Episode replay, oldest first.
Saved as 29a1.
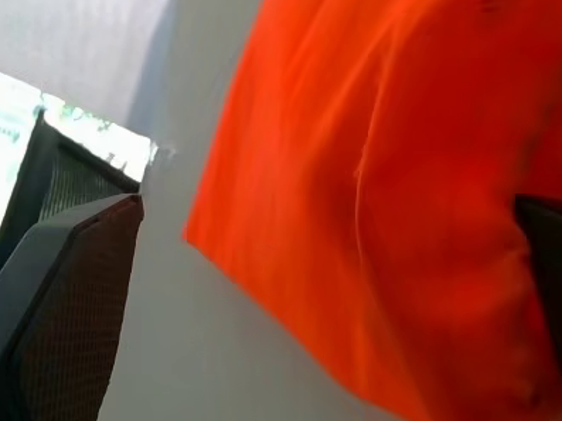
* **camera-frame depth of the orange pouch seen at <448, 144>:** 9.4 centimeters
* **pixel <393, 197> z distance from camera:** 9.4 centimeters
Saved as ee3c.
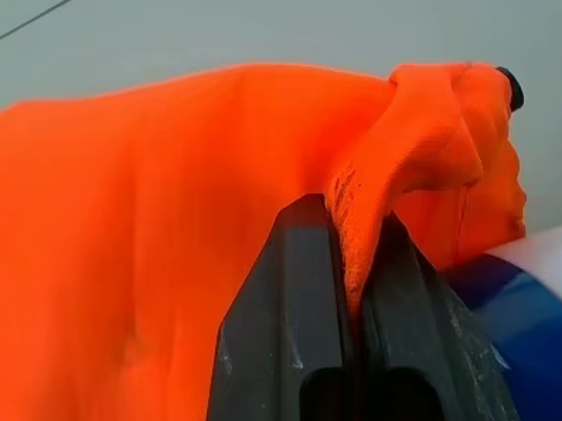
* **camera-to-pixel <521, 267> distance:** 9.3 centimeters
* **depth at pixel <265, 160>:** 10.8 centimeters
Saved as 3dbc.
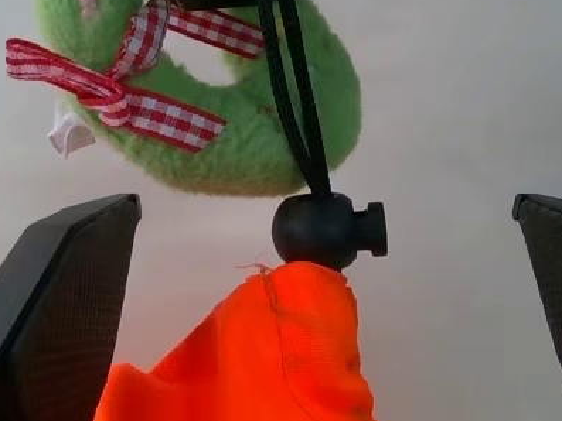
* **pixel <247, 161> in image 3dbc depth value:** 10.9 centimeters
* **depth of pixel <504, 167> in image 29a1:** 9.3 centimeters
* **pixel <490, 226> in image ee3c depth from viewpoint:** 11.2 centimeters
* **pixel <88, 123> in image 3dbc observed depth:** 10.3 centimeters
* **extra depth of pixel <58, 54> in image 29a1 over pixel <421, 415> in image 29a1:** 80.1 centimeters
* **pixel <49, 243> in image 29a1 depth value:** 7.4 centimeters
